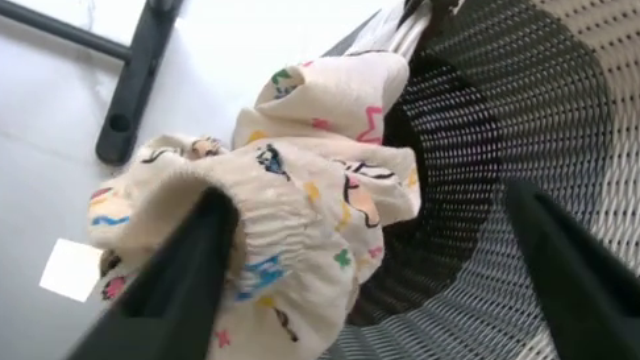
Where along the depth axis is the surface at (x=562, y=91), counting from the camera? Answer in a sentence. That's 560 mm.
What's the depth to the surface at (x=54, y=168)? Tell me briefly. 578 mm or so.
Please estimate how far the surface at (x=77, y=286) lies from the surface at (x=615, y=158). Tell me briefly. 708 mm
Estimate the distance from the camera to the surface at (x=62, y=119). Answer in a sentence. I'd say 578 mm.
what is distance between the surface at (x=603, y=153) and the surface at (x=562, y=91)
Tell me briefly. 107 mm
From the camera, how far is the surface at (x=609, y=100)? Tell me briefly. Close to 505 mm.
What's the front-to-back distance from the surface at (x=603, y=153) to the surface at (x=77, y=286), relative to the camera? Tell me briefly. Roughly 87 mm farther from the camera.
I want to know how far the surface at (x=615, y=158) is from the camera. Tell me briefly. 485 mm or so.
